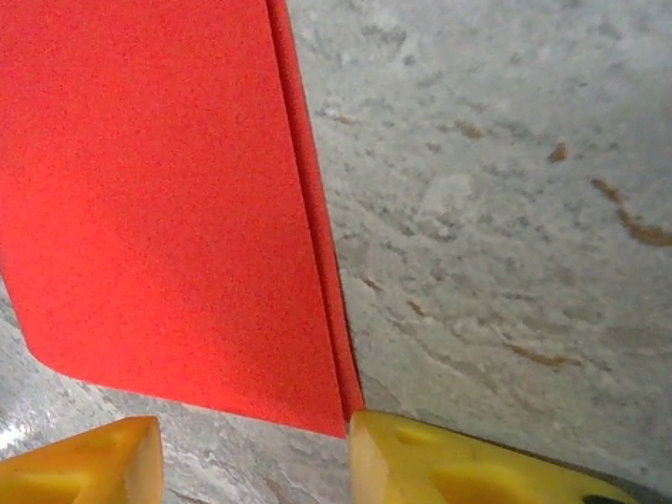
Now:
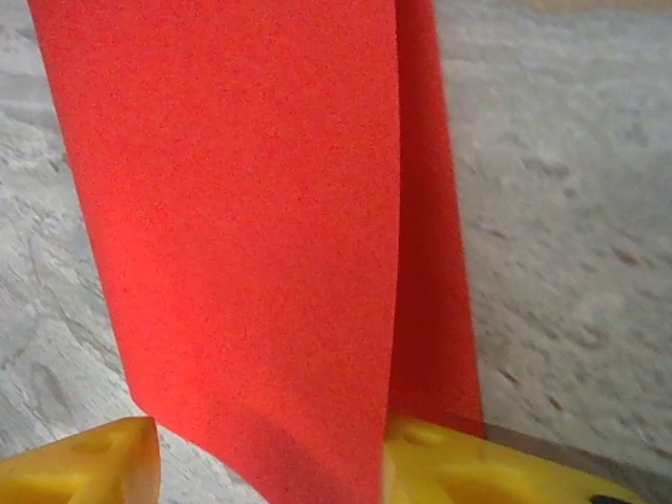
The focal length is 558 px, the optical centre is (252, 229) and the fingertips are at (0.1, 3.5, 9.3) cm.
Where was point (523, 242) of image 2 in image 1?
[369, 127]
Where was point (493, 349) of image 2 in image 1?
[353, 255]
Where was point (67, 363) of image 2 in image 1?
out of view
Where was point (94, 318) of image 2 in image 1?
out of view
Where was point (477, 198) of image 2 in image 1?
[321, 81]
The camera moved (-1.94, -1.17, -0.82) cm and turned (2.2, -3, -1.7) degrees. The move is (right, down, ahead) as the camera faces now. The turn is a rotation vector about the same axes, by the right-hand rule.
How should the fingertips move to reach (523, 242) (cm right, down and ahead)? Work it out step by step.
In image 1: (369, 127)
Lens distortion: small
Without the rotation = (369, 127) rotated by (-2.2, 3, 1.7) degrees = (402, 152)
Disparity in x = 402 - 523 = -121 px
Pixels from centre = 402 - 252 = 150 px
Depth = (focal length * move right - pixels from centre * move ahead) / disparity = (558 * (-1.94) - 150 * (-0.82)) / (-121) = (-1082.52 - (-123)) / (-121) = -959.52 / (-121) = 7.9 cm
Right of the camera = (x - centre x) * depth / focal length = (523 - 252) * 7.9 / 558 = 3.8 cm
Down from the camera = (y - centre y) * depth / focal length = (242 - 229) * 7.9 / 558 = 0.2 cm
Offset = (right, down, depth) - fingertips = (3.8, 0.2, 7.9) - (0.1, 3.5, 9.3) = (3.7, -3.3, -1.4) cm
Would the fingertips close on that exact spot? no
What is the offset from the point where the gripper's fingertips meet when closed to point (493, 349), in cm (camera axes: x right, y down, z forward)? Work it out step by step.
In image 1: (353, 255)
Lens distortion: small
Without the rotation = (353, 255) rotated by (-2.2, 3, 1.7) degrees = (383, 280)
Disparity in x = 383 - 493 = -110 px
Pixels from centre = 383 - 252 = 131 px
Depth = (focal length * move right - pixels from centre * move ahead) / disparity = (558 * (-1.94) - 131 * (-0.82)) / (-110) = (-1082.52 - (-107.42)) / (-110) = -975.1 / (-110) = 8.9 cm
Right of the camera = (x - centre x) * depth / focal length = (493 - 252) * 8.9 / 558 = 3.8 cm
Down from the camera = (y - centre y) * depth / focal length = (349 - 229) * 8.9 / 558 = 1.9 cm
Offset = (right, down, depth) - fingertips = (3.8, 1.9, 8.9) - (0.1, 3.5, 9.3) = (3.7, -1.6, -0.4) cm
Would the fingertips close on that exact spot? maybe
